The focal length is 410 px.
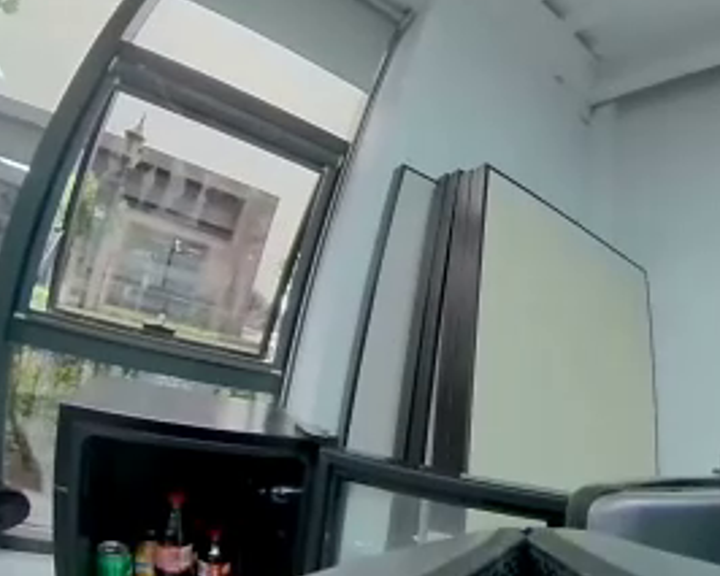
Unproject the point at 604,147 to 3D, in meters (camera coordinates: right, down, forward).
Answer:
(1.113, -0.724, 1.685)

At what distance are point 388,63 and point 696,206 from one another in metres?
1.336

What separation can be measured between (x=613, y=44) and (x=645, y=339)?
1.449 meters

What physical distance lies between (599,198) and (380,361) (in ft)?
4.235

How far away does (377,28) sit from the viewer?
5.157ft

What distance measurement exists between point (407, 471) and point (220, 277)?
1.139 meters

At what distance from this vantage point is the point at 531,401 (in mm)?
898

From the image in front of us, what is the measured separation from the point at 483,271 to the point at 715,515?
0.886 metres

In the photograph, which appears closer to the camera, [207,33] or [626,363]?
[626,363]

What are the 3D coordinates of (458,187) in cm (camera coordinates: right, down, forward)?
(26.9, -29.3, 115.4)

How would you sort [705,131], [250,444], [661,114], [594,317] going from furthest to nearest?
[661,114] > [705,131] > [594,317] > [250,444]

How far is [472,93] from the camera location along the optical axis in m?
1.479

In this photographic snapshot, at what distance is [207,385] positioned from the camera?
1400 millimetres

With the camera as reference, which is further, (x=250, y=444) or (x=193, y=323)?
(x=193, y=323)

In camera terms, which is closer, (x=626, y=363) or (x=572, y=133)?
(x=626, y=363)

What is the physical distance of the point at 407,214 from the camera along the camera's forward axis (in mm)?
1250

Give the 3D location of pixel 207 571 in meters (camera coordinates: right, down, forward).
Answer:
(-0.305, 0.479, 0.656)

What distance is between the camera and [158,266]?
1.397 m

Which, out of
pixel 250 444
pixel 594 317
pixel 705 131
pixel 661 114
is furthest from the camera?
pixel 661 114

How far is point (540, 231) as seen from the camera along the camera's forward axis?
108.2cm

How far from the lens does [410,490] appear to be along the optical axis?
518 millimetres

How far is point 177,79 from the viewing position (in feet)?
4.403

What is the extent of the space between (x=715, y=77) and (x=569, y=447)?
1.723 meters
